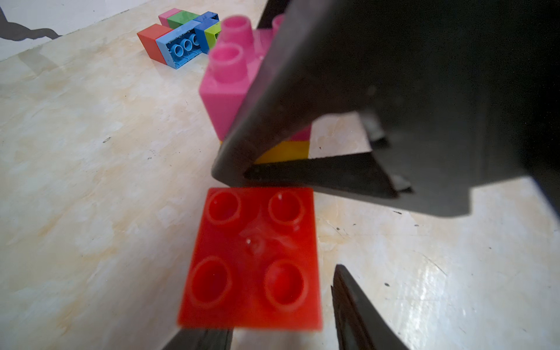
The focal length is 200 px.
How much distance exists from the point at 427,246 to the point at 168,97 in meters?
0.290

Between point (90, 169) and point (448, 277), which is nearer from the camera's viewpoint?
point (448, 277)

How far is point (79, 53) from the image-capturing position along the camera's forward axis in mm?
299

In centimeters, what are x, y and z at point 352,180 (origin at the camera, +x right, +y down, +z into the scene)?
(2.3, 0.4, 6.5)

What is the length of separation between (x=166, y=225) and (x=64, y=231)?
3.12 inches

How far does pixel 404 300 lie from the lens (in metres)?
0.122

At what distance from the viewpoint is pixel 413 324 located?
116 mm

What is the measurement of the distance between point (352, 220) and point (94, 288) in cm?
18.4

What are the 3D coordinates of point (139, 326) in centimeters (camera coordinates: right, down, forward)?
(-8.6, 9.0, 11.8)

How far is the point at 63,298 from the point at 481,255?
28.0cm

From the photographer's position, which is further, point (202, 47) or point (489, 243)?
point (202, 47)

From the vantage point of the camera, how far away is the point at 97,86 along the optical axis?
25.2cm

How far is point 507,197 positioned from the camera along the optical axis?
0.517 feet

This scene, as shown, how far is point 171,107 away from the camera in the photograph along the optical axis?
0.226 meters

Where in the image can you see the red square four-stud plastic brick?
(252,257)

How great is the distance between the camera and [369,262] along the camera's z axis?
0.134 meters

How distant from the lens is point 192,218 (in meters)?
0.154

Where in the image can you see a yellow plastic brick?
(285,151)

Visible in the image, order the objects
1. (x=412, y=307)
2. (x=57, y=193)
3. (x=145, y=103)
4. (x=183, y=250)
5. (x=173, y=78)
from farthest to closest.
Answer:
(x=173, y=78)
(x=145, y=103)
(x=57, y=193)
(x=183, y=250)
(x=412, y=307)
